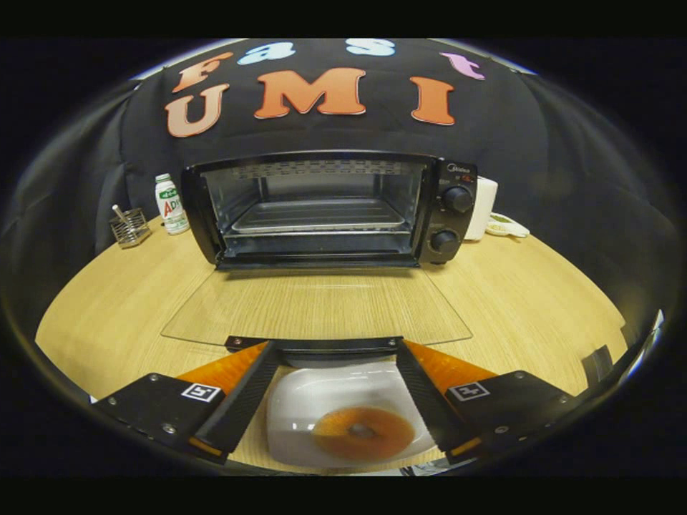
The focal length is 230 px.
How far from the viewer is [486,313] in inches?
8.92

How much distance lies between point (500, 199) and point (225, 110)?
119.6 centimetres

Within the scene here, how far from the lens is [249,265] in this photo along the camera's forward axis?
0.937ft

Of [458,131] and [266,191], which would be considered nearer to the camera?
[266,191]

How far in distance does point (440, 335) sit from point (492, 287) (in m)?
0.138

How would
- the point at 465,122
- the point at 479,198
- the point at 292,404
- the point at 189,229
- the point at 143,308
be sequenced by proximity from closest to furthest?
the point at 292,404 → the point at 143,308 → the point at 479,198 → the point at 189,229 → the point at 465,122

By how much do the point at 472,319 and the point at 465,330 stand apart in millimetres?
25

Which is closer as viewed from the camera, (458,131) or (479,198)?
(479,198)

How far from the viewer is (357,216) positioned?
331mm

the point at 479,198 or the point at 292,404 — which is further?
the point at 479,198

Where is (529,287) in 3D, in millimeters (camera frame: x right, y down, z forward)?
(288, 48, 273)

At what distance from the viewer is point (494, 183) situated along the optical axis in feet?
1.096

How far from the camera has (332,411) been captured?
0.129 metres

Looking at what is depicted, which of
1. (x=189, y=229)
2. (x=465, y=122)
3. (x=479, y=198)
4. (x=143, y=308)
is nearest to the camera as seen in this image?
(x=143, y=308)

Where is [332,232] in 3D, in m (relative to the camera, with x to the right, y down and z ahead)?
(-0.013, -0.035, 0.279)

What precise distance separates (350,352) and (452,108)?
3.145 feet

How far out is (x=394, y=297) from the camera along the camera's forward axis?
0.860 ft

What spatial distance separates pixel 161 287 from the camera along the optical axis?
0.876 feet

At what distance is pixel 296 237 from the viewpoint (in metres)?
0.286

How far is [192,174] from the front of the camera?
0.214 m

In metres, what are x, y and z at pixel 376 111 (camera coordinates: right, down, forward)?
(0.117, -0.593, 0.669)

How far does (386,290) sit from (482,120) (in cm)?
90.8

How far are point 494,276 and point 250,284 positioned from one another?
1.154ft
